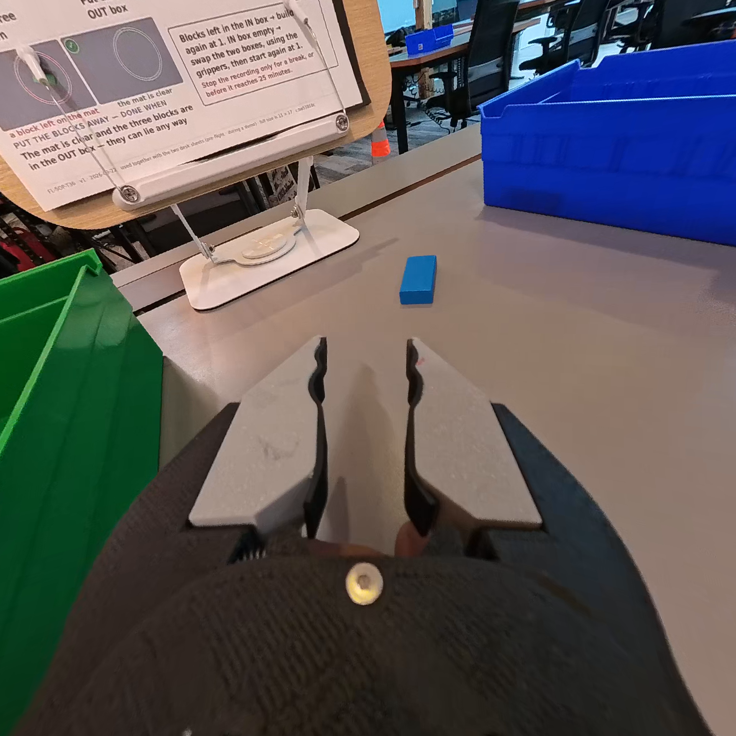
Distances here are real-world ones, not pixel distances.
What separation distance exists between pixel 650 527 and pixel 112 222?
41.0 centimetres

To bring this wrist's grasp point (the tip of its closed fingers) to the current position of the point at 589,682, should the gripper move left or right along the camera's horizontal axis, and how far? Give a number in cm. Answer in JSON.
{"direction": "right", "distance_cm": 2.9}

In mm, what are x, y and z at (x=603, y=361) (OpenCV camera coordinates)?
(158, -5, 207)

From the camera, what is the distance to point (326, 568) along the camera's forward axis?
52 millimetres

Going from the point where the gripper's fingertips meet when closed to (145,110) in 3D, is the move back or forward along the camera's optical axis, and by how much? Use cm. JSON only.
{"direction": "forward", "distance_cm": 8.4}

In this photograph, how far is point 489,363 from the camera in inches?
8.83

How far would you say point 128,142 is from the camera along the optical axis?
238mm

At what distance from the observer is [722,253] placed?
0.840 ft

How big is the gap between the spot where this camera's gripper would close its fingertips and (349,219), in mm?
362

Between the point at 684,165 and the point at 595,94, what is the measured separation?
0.247m

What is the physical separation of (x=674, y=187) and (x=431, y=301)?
0.720 feet

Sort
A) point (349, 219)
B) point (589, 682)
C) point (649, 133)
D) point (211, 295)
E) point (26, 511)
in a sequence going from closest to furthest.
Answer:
point (589, 682) → point (26, 511) → point (649, 133) → point (211, 295) → point (349, 219)

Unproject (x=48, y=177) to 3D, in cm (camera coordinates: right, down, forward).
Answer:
(-23.4, -13.9, 22.6)

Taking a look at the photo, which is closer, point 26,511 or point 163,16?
point 26,511

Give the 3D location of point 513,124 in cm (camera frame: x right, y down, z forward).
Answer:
(14.7, -24.6, 31.1)

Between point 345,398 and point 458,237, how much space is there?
0.248 meters

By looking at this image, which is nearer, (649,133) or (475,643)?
(475,643)

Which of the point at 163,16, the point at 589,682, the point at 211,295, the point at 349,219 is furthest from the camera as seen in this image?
the point at 349,219

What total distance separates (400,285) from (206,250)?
266mm

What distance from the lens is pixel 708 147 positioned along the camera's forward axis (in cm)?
23.0

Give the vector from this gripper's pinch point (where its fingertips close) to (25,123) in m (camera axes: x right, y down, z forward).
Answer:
(-0.238, -0.156, 0.062)

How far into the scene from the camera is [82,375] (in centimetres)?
16.9

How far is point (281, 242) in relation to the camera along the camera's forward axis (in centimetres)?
41.0

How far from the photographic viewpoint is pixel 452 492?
6.8 cm

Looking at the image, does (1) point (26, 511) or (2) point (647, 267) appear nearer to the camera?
(1) point (26, 511)

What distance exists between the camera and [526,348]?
228 millimetres

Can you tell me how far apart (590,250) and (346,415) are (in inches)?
10.97
